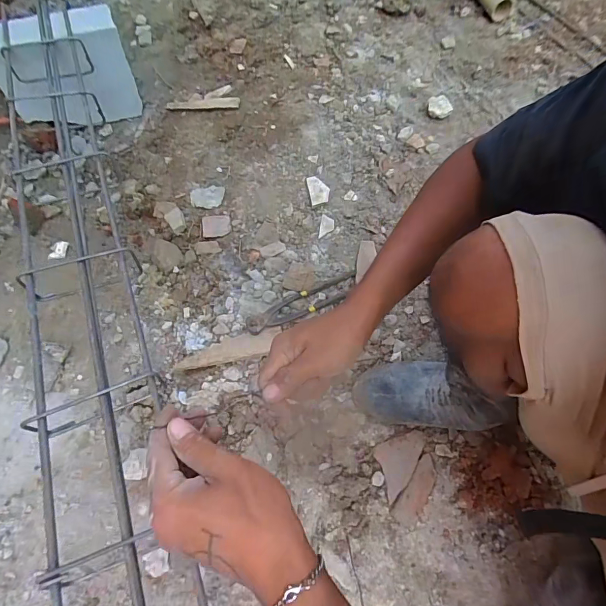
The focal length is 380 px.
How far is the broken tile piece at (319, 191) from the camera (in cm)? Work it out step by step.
Endpoints: (314, 176), (321, 204)
Physical span ≈ 6.3 cm
Span in the image = sqrt((321 - 314)^2 + (204 - 176)^2) = 29 px
Distance = focal length * physical span / span in the image = 380 * 6.3 / 29 = 82.6 cm
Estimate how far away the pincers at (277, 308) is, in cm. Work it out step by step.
Endpoints: (247, 318), (354, 276)
Physical span ≈ 20.6 cm
Span in the image = sqrt((354 - 247)^2 + (318 - 276)^2) = 115 px
Distance = focal length * physical span / span in the image = 380 * 20.6 / 115 = 68.1 cm
